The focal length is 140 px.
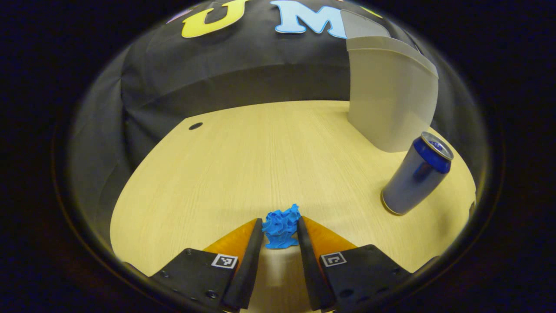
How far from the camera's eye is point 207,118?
477mm

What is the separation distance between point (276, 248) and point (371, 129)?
0.309 metres

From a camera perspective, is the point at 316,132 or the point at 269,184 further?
the point at 316,132

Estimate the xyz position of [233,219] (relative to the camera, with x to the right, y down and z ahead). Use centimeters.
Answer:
(-5.7, 8.6, 15.6)

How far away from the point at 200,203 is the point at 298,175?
0.158 metres

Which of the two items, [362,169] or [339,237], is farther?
[362,169]

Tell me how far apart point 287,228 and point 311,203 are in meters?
0.056

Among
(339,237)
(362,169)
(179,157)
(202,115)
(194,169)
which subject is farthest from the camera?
(202,115)

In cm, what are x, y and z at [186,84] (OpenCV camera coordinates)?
(-41.0, -38.1, 43.4)

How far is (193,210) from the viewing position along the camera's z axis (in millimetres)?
166

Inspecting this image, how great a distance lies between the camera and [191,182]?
8.35 inches

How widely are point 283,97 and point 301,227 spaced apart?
1.891 ft

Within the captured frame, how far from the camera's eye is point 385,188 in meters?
0.151

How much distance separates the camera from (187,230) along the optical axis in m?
0.138

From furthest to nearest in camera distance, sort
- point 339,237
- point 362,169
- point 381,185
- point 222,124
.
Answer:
point 222,124 > point 362,169 > point 381,185 > point 339,237

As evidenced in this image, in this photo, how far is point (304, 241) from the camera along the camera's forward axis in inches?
3.64

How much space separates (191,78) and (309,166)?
2.069ft

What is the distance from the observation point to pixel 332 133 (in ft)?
1.002

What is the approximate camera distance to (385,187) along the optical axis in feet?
0.525

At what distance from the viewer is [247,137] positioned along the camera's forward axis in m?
0.318

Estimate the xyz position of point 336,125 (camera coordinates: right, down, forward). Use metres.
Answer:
(0.156, -0.103, 0.337)

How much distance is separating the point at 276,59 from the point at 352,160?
514 millimetres
